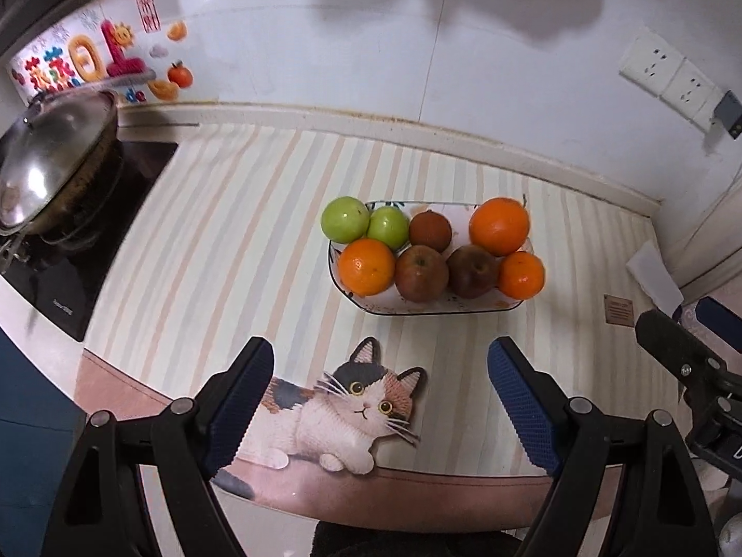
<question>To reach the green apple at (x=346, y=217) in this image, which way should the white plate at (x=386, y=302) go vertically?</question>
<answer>up</answer>
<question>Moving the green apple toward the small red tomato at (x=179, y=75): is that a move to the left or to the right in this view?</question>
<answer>left</answer>
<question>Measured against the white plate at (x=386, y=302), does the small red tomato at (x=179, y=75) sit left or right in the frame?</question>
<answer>left</answer>
